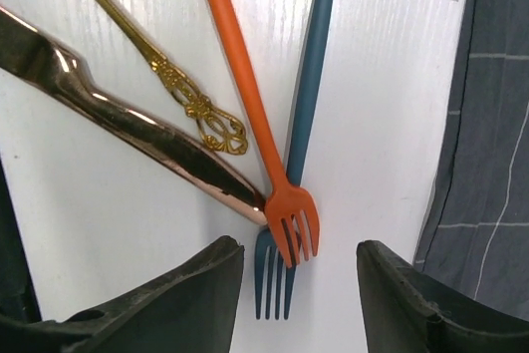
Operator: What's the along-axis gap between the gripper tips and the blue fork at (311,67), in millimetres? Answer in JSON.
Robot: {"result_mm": 67}
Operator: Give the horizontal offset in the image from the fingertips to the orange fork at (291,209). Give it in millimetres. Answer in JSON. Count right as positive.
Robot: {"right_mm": -4}
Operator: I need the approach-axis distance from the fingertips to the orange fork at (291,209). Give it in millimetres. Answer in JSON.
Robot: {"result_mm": 30}
